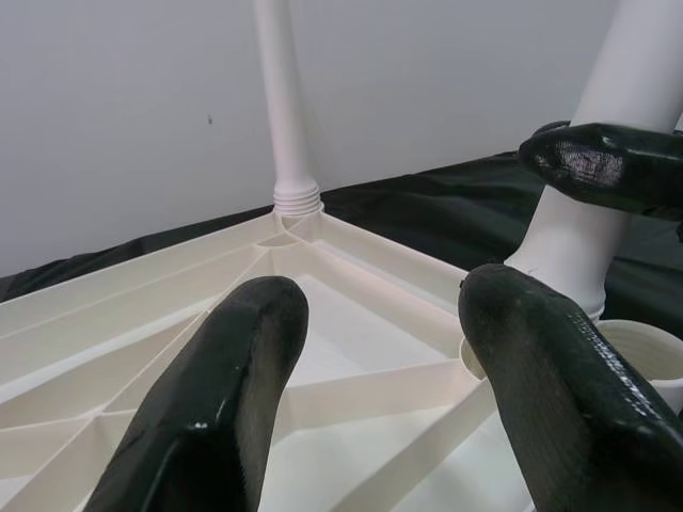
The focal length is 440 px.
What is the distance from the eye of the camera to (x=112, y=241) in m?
0.532

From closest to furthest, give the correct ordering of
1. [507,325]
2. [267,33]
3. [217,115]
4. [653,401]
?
1. [653,401]
2. [507,325]
3. [267,33]
4. [217,115]

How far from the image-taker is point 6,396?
10.37 inches

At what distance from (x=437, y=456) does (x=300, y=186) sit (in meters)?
0.283

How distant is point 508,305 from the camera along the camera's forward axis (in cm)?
8.1

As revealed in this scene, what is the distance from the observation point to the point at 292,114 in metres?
0.409

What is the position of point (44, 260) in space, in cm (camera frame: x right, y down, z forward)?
(-35.2, 0.7, 50.3)

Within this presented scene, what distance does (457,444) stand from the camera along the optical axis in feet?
0.700

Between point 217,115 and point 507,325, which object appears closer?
point 507,325

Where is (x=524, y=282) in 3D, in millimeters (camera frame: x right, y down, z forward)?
(36, 5, 87)

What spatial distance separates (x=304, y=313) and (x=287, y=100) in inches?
13.60

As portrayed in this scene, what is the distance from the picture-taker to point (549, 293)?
0.080 metres

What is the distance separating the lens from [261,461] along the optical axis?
0.229 ft

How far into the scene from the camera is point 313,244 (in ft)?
1.359

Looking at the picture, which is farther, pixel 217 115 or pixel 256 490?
pixel 217 115

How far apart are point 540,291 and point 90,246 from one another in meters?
0.561

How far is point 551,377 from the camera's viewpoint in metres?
0.064

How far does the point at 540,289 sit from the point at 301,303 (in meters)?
0.050

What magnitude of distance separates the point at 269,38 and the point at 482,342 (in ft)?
1.242

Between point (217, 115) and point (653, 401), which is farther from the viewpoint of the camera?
point (217, 115)

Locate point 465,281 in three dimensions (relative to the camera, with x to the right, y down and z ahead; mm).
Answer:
(29, 6, 105)

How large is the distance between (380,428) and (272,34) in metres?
0.342

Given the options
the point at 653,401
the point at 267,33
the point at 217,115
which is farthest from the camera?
the point at 217,115
